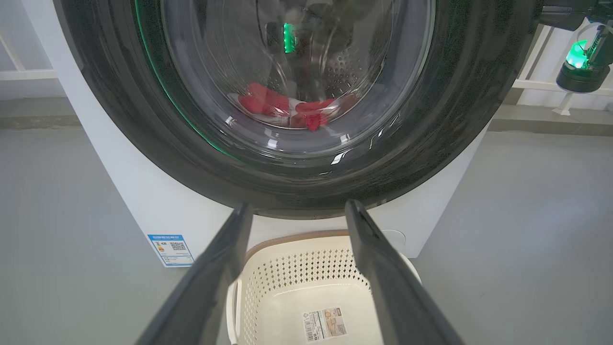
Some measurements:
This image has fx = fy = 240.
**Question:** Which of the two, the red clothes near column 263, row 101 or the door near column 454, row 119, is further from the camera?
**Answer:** It's the red clothes.

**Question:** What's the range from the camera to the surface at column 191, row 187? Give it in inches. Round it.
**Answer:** Looks like 13in.

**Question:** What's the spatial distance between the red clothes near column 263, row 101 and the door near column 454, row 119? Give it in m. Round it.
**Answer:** The distance is about 0.27m.

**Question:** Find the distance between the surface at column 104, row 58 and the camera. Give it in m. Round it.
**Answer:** About 0.22m.

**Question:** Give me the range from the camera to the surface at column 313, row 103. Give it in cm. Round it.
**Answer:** Looks like 38cm.

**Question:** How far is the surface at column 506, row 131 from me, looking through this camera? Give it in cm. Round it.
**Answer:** Depth: 110cm.

